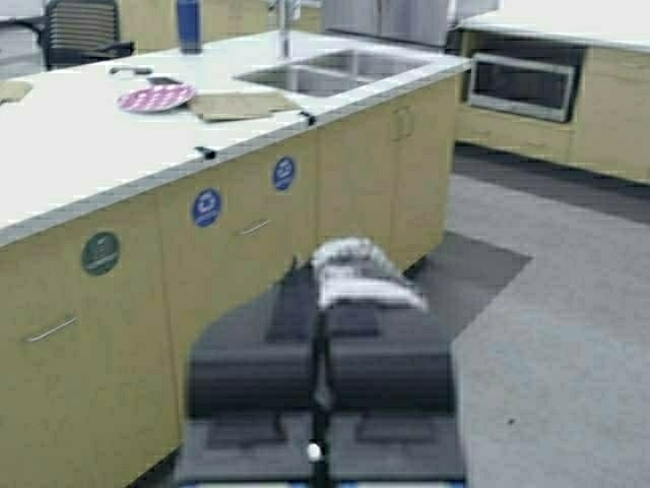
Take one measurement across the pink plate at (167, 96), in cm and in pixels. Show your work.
Actual span ≈ 20.0 cm
Edge pixels: (118, 103), (195, 93)
Span in pixels = √((195 - 118)² + (103 - 93)²) = 78 px
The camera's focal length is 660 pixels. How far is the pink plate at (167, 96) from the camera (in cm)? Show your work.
Depth = focal length · actual span / span in pixels = 660 · 20.0 / 78 = 169.2 cm
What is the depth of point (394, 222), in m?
2.422
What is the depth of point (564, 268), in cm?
282.3
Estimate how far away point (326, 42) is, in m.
2.664
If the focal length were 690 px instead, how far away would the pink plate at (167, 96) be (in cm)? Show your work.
Depth = focal length · actual span / span in pixels = 690 · 20.0 / 78 = 176.9 cm
